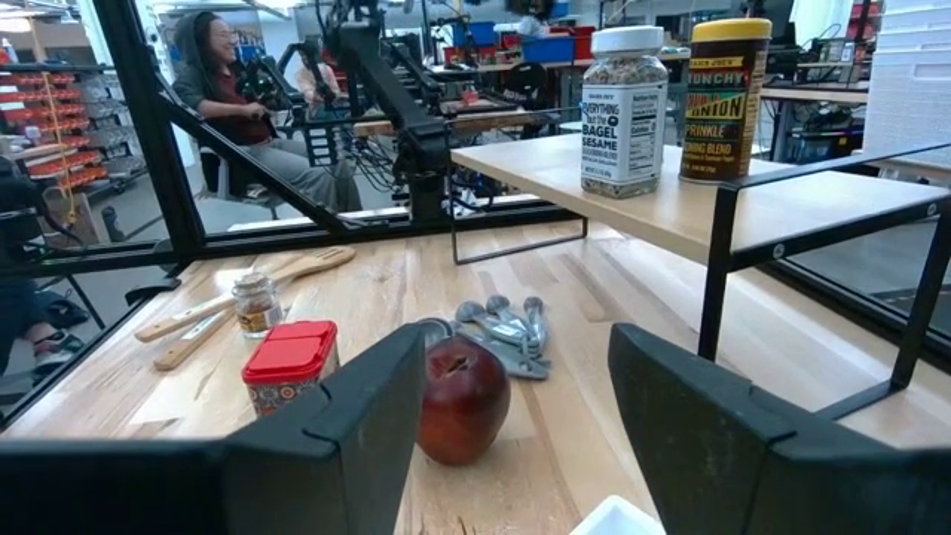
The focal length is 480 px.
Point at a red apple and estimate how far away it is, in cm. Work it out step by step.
Pixel: (467, 393)
Opposite edges: (458, 464), (472, 341)
Size in pixels = √((472 − 458)² + (464 − 341)²) = 124 px
Actual size ≈ 7.5 cm
Depth = focal length × actual size / size in pixels = 480 × 7.5 / 124 = 29.0 cm
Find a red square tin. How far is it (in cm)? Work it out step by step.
Pixel: (294, 358)
Opposite edges: (247, 385), (336, 331)
Size in pixels = √((336 − 247)² + (385 − 331)²) = 104 px
Actual size ≈ 6.6 cm
Depth = focal length × actual size / size in pixels = 480 × 6.6 / 104 = 30.5 cm
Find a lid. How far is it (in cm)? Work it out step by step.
Pixel: (629, 37)
Opposite edges: (591, 41), (662, 36)
Size in pixels = √((662 − 591)² + (41 − 36)²) = 71 px
Actual size ≈ 4.8 cm
Depth = focal length × actual size / size in pixels = 480 × 4.8 / 71 = 32.5 cm
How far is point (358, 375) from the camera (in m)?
0.08
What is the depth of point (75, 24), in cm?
348.2
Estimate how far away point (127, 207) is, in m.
3.45
